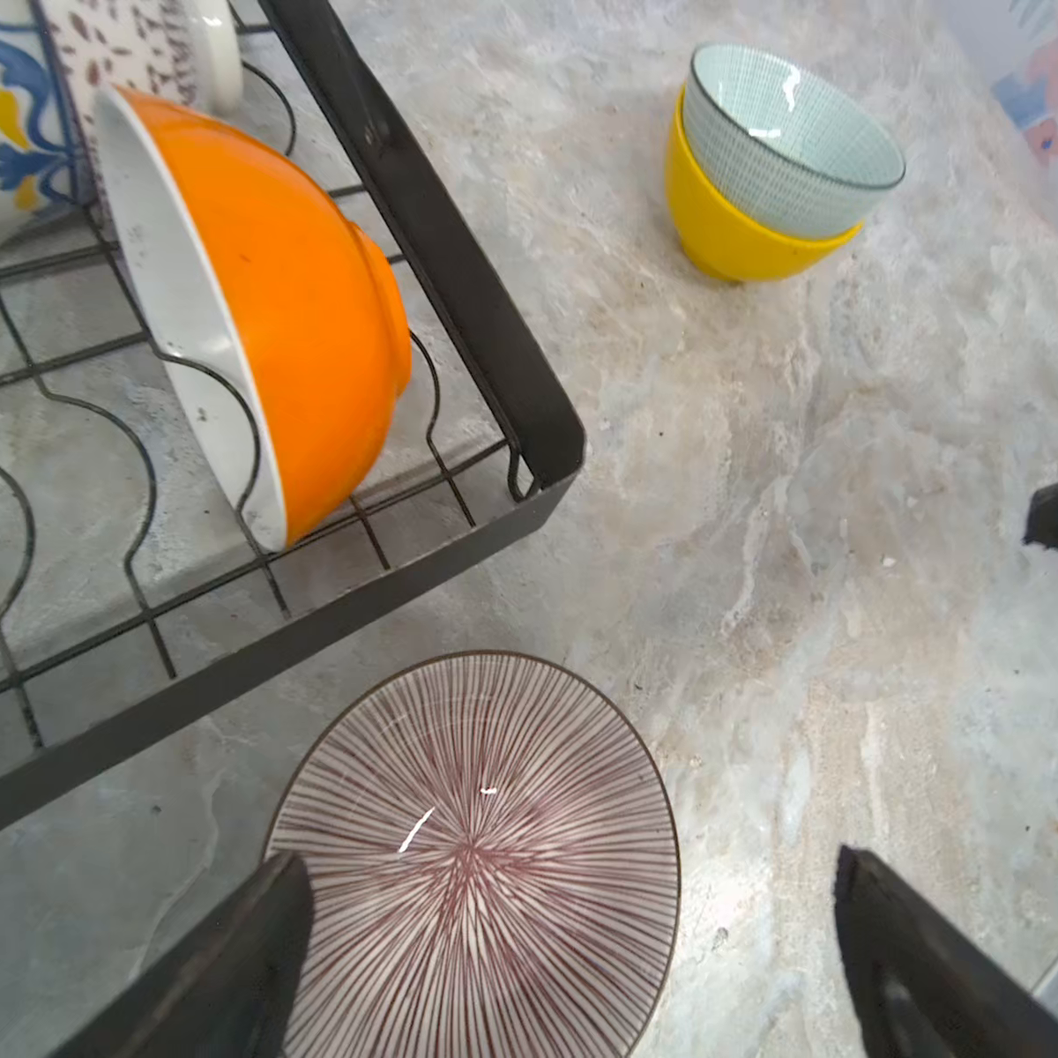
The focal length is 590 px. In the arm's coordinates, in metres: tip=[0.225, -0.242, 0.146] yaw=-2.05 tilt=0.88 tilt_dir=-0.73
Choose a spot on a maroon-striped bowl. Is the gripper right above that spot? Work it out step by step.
Maroon-striped bowl: pixel (475, 853)
Spot straight below the gripper: (480, 831)
Gap right in the image ≈ 0.000 m
Gap up in the image ≈ -0.006 m
Image right, in the arm's axes = (cos(yaw), sin(yaw)) = (cos(-2.05), sin(-2.05)) = (-0.461, -0.887)
Image up, in the arm's axes = (-sin(yaw), cos(yaw)) = (0.887, -0.461)
Move = gap right · image right + gap up · image up = 0.000 · (-0.461, -0.887) + (-0.006) · (0.887, -0.461) = (-0.005, 0.003) m
Goal = tip + move = (0.225, -0.242) + (-0.005, 0.003) = (0.220, -0.239) m
Length of the move = √((-0.005)² + 0.003²) = 0.006 m
Lined up (within 0.02 m)? 0.006 < 0.02, so yes
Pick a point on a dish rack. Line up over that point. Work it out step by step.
Dish rack: pixel (465, 276)
Spot straight below the gripper: (480, 831)
Gap right in the image ≈ -0.021 m
Gap up in the image ≈ 0.177 m
Image right, in the arm's axes = (cos(yaw), sin(yaw)) = (cos(-2.05), sin(-2.05)) = (-0.461, -0.887)
Image up, in the arm's axes = (-sin(yaw), cos(yaw)) = (0.887, -0.461)
Move = gap right · image right + gap up · image up = -0.021 · (-0.461, -0.887) + 0.177 · (0.887, -0.461) = (0.167, -0.063) m
Goal = tip + move = (0.225, -0.242) + (0.167, -0.063) = (0.392, -0.305) m
Length of the move = √(0.167² + (-0.063)²) = 0.178 m
Lined up before moving (within 0.02 m)? 0.178 ≥ 0.02, so no
